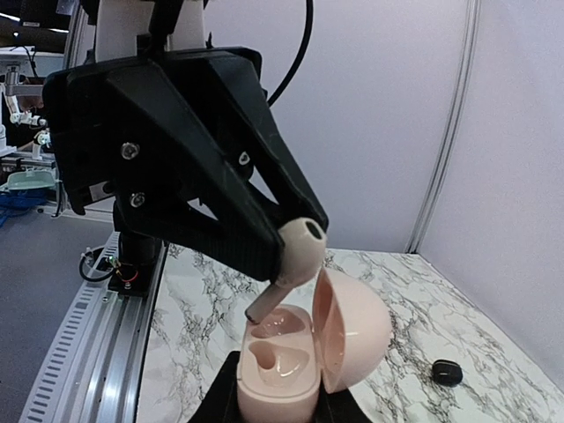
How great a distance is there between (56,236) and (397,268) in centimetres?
81.0

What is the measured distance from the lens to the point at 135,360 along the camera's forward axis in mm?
321

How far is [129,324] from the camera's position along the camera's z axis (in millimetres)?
378

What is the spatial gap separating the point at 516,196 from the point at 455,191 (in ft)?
0.717

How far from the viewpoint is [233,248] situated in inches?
3.15

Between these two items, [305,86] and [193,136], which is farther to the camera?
[305,86]

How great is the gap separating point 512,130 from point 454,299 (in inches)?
17.54

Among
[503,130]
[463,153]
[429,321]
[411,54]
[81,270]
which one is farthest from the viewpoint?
[463,153]

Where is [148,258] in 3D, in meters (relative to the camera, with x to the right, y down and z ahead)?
(-0.222, 0.087, 0.501)

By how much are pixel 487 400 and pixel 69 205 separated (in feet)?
3.146

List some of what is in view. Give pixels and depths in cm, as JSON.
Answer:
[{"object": "table", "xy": [190, 345], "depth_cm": 37.3}, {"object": "charging case", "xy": [276, 391], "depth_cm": 6.0}]

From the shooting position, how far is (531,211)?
20.33 inches

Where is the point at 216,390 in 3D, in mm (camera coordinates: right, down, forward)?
(-15, 47, 68)

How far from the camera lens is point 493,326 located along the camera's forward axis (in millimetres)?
527

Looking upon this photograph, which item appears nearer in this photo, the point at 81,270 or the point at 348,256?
the point at 81,270

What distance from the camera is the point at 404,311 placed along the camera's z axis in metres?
0.548

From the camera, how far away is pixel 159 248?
0.580 meters

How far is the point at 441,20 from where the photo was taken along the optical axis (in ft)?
2.220
